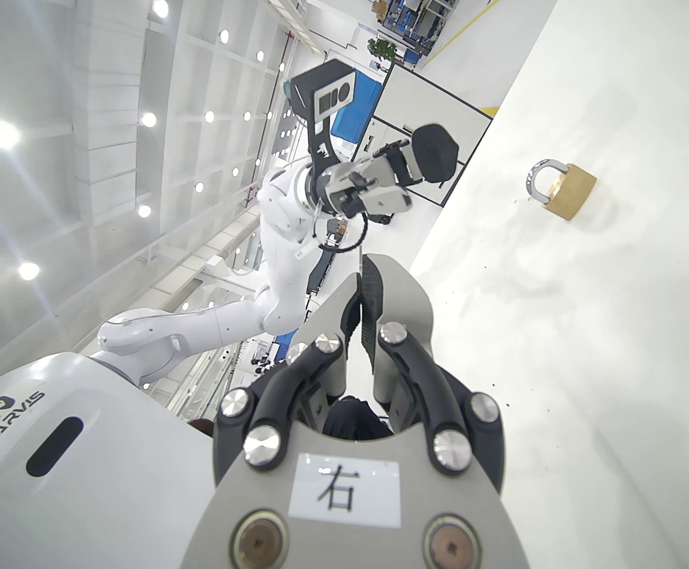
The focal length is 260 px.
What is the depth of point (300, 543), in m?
0.044
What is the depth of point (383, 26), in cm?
470.1
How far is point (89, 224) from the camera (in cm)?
300.1
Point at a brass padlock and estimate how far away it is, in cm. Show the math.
Pixel: (573, 186)
Opposite edges: (545, 207), (570, 164)
Size in the image = √((570 - 545)² + (207 - 164)²) = 50 px
Real size ≈ 4.1 cm
Distance from the camera = focal length · real size / size in the image = 260 · 4.1 / 50 = 21.3 cm
